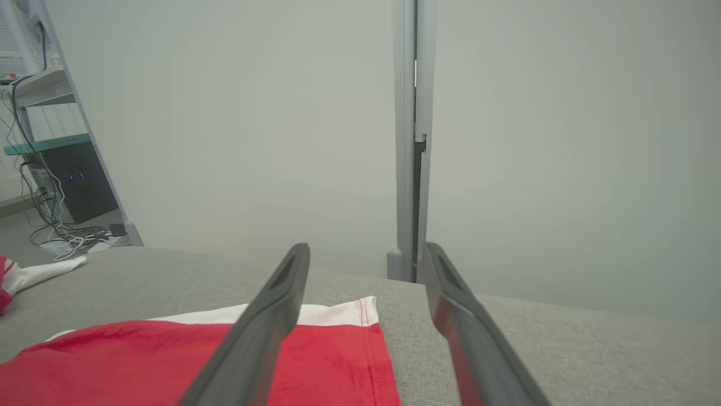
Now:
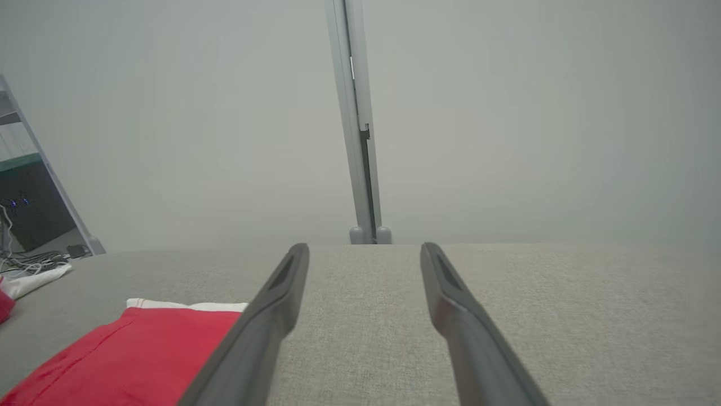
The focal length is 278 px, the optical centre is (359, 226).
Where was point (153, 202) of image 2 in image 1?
[189, 194]
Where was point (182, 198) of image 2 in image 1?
[217, 195]
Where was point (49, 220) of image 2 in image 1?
[96, 197]
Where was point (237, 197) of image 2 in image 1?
[272, 200]
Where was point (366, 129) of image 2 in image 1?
[422, 141]
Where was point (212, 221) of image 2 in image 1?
[243, 222]
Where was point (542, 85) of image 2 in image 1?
[652, 109]
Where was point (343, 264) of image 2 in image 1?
[383, 314]
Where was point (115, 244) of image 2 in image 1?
[149, 231]
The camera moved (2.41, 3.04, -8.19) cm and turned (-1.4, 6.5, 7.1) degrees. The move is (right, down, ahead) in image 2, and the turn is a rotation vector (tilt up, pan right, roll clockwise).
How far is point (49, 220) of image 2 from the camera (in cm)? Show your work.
In image 1: (96, 197)
Lens distortion: too large to triangulate
Estimated depth ~ 173.9 cm
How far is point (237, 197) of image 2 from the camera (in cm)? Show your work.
In image 1: (272, 200)
Lens distortion: small
With the camera's turn undone = (272, 200) rotated by (1.4, -6.5, -7.1) degrees = (233, 205)
Shift in y = 205 - 197 = 8 px, too small to triangulate
Estimated depth ~ 78.6 cm
